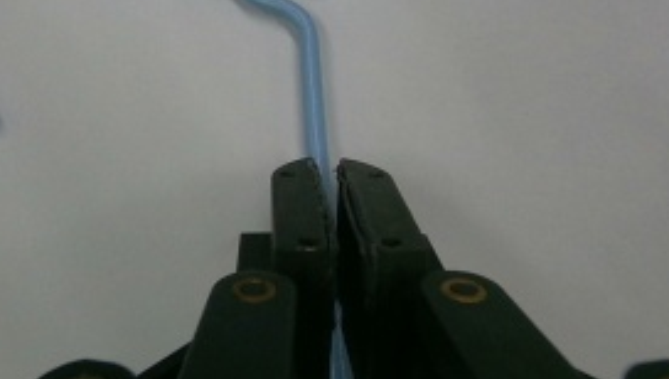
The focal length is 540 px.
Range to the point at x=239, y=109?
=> 10.1 centimetres
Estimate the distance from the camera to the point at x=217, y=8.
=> 12.3 centimetres
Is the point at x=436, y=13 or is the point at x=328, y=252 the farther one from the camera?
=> the point at x=436, y=13
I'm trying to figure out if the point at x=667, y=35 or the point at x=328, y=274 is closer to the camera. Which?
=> the point at x=328, y=274
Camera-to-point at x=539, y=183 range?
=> 11.6 centimetres
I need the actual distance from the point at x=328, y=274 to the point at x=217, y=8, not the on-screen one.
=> 7.7 centimetres
